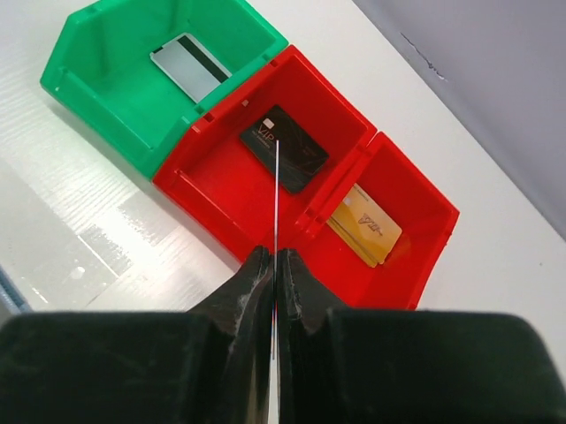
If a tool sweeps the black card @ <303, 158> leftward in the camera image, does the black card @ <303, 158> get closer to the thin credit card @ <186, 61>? yes
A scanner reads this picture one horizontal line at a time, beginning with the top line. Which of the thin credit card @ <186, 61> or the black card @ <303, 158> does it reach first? the thin credit card
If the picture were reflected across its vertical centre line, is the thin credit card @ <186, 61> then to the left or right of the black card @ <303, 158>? right
